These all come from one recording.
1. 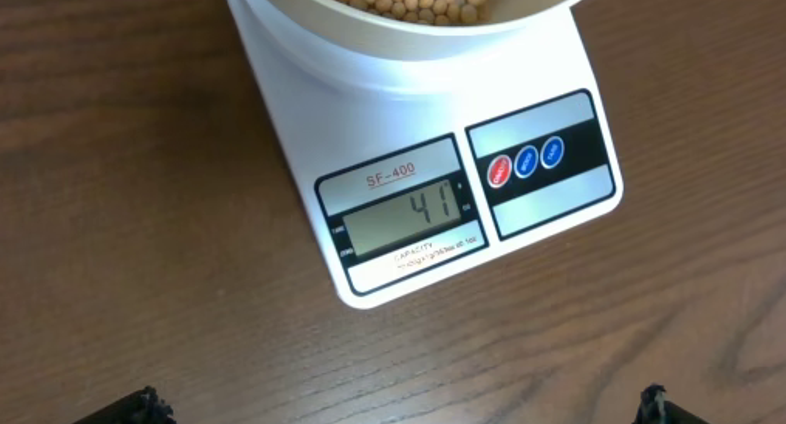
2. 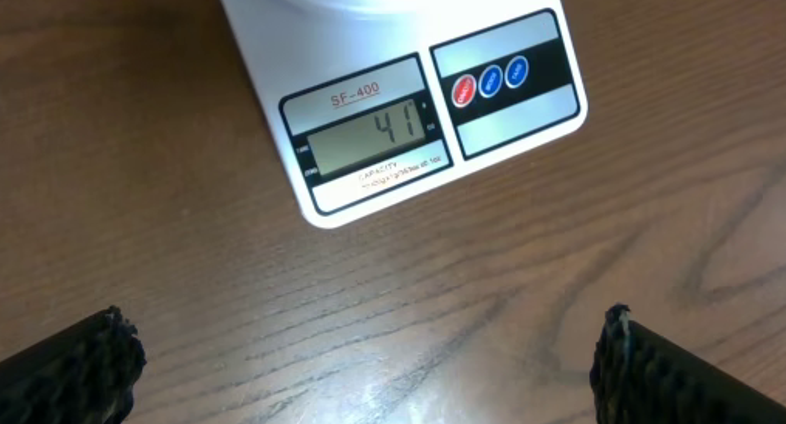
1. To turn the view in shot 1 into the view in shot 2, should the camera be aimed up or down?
Down
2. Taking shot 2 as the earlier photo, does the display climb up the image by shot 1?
No
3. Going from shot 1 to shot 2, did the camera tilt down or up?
Down
